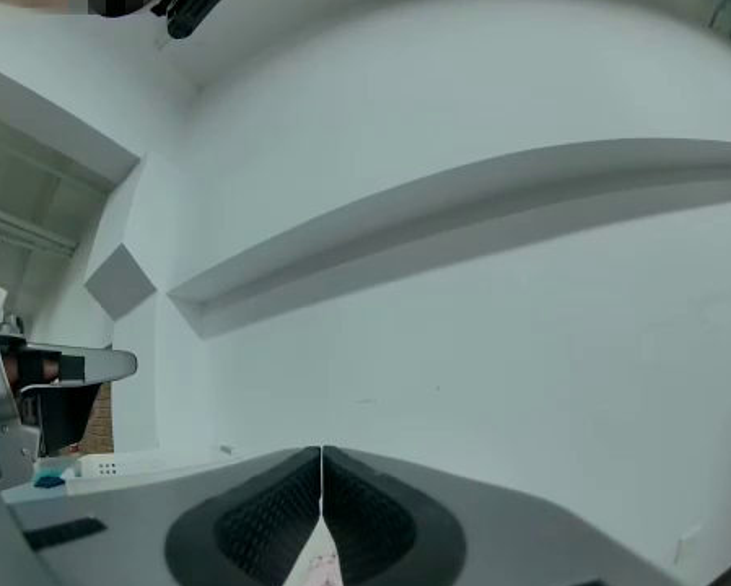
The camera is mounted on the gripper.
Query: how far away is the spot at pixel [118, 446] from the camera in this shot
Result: 510 mm
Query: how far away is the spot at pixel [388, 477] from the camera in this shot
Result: 72 mm
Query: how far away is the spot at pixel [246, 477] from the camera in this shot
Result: 64 mm
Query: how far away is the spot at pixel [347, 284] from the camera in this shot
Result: 674 mm
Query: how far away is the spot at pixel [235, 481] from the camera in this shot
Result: 61 mm
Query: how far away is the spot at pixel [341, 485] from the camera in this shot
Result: 79 mm
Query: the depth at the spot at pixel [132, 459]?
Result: 338 mm
